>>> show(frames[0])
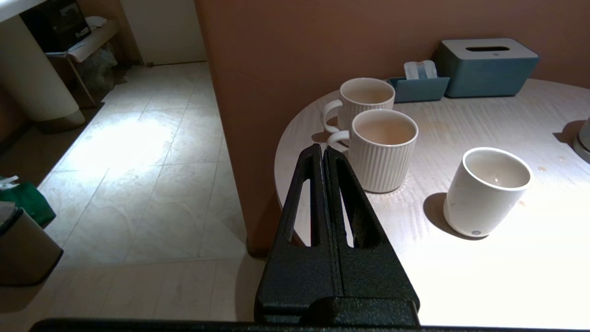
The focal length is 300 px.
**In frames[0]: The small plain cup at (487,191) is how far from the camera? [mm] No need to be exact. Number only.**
332

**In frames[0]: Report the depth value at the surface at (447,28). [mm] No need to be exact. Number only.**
662

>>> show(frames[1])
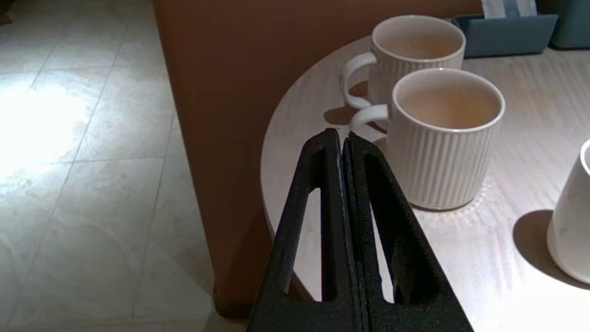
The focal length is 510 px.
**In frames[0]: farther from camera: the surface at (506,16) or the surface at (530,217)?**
surface at (506,16)

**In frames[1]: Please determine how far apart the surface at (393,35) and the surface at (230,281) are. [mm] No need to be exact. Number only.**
776

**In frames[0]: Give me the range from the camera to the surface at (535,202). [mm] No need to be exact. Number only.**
434

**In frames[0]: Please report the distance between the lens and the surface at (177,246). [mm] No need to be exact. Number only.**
1194

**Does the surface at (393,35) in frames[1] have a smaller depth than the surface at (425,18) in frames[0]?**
Yes.

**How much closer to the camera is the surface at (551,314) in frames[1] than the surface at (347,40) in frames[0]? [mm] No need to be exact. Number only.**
295

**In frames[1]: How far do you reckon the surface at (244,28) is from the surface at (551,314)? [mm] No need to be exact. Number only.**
544

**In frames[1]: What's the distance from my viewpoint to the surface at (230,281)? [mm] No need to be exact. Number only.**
1144

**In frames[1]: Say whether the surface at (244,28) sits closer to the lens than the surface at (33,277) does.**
Yes.

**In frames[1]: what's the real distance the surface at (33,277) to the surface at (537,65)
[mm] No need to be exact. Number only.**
1205

